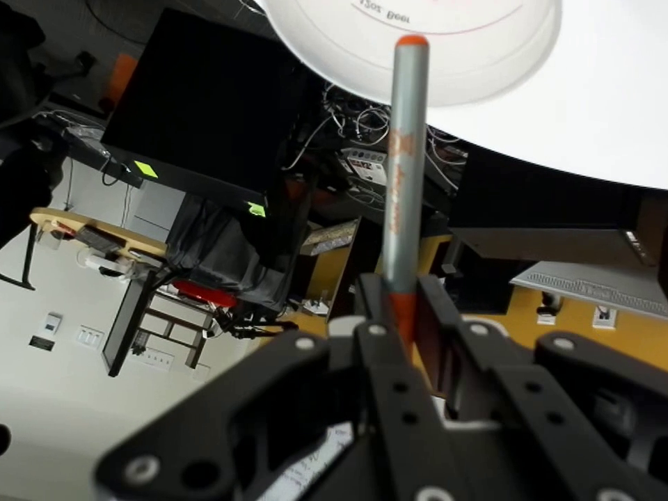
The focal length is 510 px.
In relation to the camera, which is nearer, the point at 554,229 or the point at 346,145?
the point at 554,229

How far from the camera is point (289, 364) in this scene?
4.41 inches

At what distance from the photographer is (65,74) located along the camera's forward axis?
2.418 m

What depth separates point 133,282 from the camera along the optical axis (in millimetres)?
2360

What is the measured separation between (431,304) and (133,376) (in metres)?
4.457

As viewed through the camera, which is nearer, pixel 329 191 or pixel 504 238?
pixel 504 238

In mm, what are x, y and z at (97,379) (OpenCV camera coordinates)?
(-1916, 1045, 4029)

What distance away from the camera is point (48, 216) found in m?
1.908

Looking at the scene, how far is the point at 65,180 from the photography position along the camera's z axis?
3831mm

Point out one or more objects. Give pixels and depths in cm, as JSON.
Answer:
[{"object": "pen", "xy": [406, 168], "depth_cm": 15.9}]

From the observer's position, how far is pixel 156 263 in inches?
81.84

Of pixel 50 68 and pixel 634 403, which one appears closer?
pixel 634 403

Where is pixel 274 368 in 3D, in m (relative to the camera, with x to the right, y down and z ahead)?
(-0.013, 0.026, 0.110)

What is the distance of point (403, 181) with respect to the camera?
0.160 meters

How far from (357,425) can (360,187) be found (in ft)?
9.733

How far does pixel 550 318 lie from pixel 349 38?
2.217 metres

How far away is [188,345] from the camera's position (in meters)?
2.911

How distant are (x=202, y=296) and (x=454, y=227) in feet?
3.741
